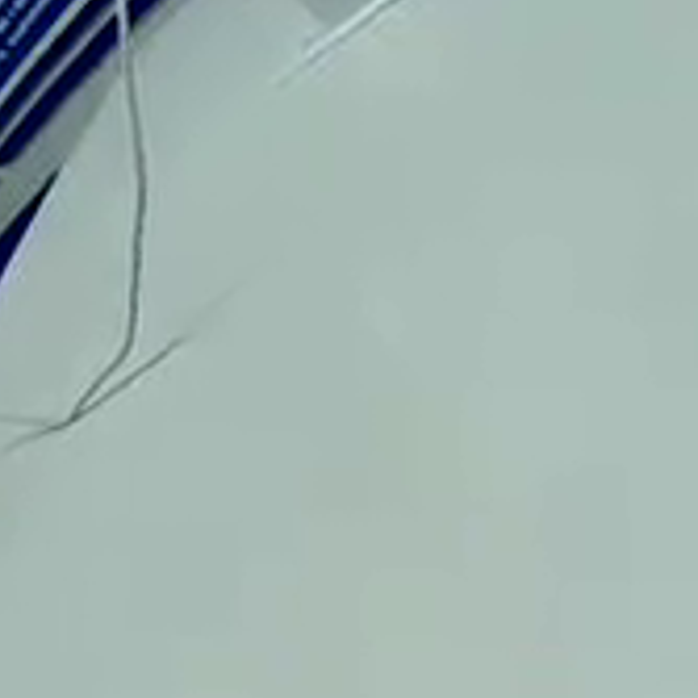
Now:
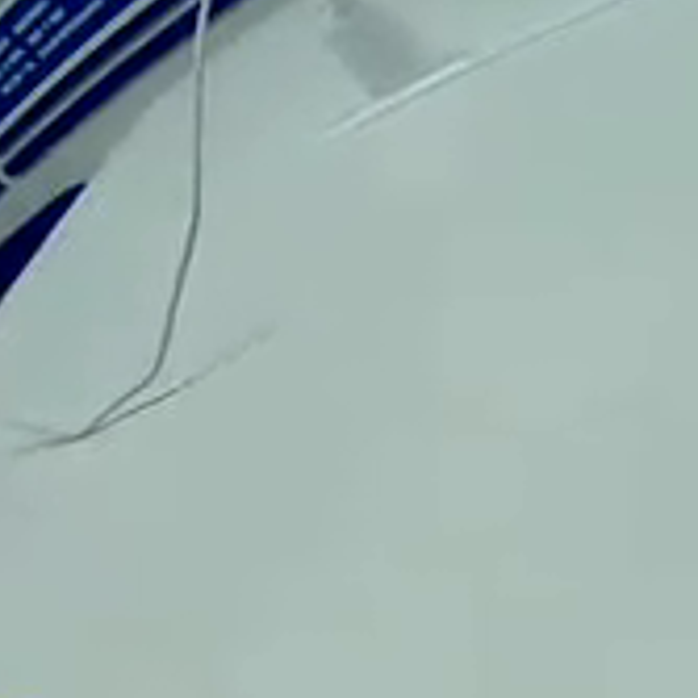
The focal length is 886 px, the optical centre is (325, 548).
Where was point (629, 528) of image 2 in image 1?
[639, 465]
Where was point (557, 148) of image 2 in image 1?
[521, 46]
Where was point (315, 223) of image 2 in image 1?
[280, 165]
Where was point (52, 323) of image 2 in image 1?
[37, 309]
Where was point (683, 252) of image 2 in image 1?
[669, 137]
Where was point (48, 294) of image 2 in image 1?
[33, 279]
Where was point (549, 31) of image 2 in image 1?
out of view
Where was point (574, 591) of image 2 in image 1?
[582, 546]
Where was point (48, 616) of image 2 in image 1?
[46, 621]
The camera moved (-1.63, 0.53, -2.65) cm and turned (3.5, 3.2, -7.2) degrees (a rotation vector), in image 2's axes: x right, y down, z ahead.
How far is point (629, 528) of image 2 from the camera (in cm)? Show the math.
Same point in image 1: (639, 465)
Lens distortion: too large to triangulate
Depth by eye ≈ 18.2 cm
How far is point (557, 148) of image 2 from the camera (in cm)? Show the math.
Same point in image 1: (521, 46)
Lens distortion: too large to triangulate
Depth by eye ≈ 30.2 cm
